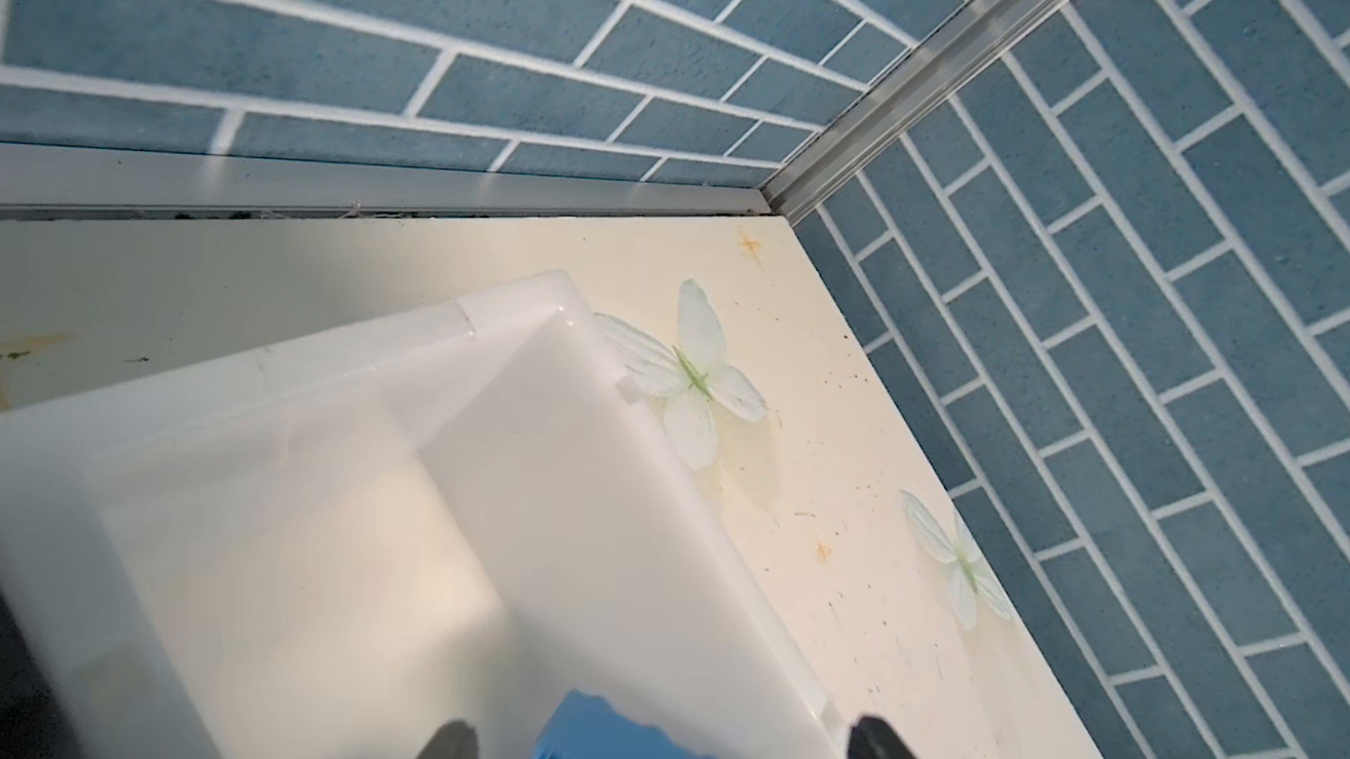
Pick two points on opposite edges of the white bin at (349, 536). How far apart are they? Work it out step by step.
Actual span ≈ 12.6 cm
Opposite edges: (86, 748), (751, 578)
Span in the image = √((751 - 86)² + (748 - 578)²) = 686 px
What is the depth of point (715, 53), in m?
0.348
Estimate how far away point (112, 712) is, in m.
0.080
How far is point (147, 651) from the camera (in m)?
0.085
